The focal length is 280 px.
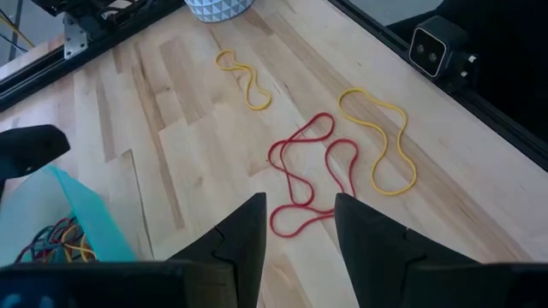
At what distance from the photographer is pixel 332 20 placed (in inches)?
15.78

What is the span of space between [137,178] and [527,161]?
1.375 ft

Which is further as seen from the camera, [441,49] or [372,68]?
[372,68]

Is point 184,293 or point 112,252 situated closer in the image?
point 184,293

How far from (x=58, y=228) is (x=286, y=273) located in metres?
0.303

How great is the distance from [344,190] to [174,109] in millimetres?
271

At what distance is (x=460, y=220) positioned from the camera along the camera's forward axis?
0.234 metres

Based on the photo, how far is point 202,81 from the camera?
41.4 cm

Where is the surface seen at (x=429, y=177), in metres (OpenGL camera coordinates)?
(0.143, -0.020, -0.258)

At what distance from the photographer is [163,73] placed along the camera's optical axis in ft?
1.485

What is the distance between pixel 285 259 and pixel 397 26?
12.68 inches

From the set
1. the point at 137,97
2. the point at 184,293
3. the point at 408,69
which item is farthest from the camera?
the point at 137,97

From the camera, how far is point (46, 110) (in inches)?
19.56

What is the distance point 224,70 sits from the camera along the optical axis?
16.22 inches

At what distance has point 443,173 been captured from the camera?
0.841 feet

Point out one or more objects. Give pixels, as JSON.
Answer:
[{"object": "red band", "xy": [309, 185]}]

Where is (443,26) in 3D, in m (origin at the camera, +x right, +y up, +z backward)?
(0.164, 0.127, -0.268)

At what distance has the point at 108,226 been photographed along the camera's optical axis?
0.309 metres
